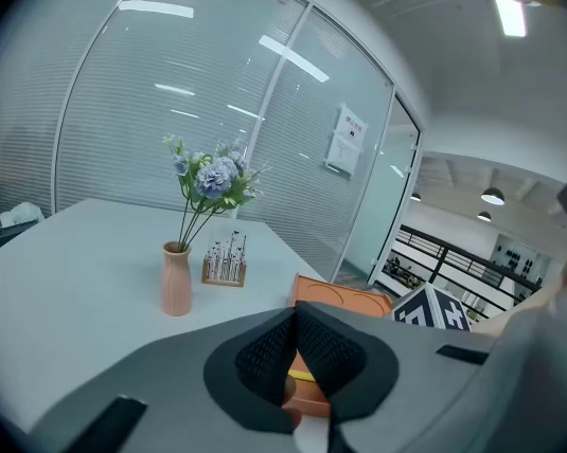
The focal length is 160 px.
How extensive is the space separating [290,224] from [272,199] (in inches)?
9.49

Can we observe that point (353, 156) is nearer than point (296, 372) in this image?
No

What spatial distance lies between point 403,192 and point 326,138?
158.7 centimetres

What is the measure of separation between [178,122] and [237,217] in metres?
0.609

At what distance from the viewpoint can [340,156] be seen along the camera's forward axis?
1128 mm

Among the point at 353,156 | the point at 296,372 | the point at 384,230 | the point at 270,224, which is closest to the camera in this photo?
the point at 296,372

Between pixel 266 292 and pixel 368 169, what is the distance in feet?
4.673

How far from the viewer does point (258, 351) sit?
60mm

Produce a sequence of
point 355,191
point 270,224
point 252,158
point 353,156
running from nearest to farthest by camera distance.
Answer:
point 252,158
point 270,224
point 353,156
point 355,191

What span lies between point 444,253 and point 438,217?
7.731 feet

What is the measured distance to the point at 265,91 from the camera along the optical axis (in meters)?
0.747

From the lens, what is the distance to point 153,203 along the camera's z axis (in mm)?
717

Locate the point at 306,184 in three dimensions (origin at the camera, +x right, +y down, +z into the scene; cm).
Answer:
(16.1, -29.5, 109.1)

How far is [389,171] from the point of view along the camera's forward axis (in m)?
1.610

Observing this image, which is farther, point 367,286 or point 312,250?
point 367,286

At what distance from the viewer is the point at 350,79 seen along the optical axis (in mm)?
915

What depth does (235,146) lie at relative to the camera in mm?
275

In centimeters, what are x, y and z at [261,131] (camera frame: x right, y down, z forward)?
(-13.5, -54.0, 83.4)

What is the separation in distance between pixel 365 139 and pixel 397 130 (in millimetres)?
818

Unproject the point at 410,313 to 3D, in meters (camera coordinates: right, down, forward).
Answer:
(0.132, 0.094, 0.127)

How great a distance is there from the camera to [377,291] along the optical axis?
1.956 m

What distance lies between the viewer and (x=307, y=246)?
51.10 inches

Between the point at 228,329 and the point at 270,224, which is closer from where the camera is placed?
the point at 228,329
